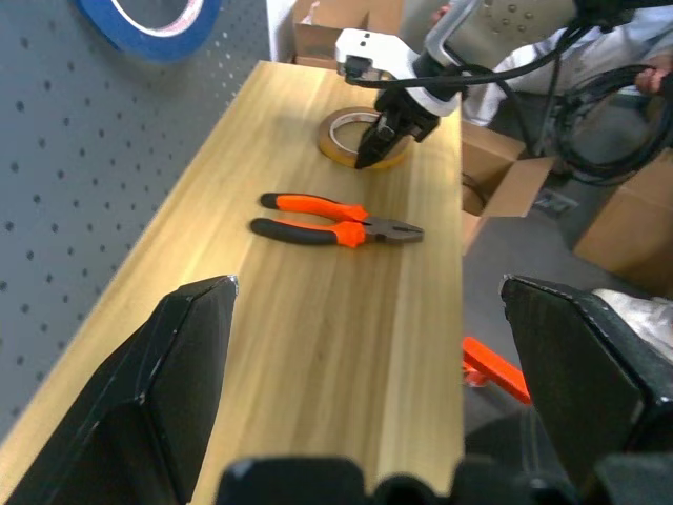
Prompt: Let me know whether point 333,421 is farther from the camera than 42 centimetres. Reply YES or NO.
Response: NO.

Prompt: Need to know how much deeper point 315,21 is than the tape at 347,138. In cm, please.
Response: 57.8 centimetres.

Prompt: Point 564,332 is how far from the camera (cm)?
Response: 7.7 centimetres.

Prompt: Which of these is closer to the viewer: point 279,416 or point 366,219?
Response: Point 279,416.

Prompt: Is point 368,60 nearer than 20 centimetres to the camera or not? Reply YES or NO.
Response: NO.

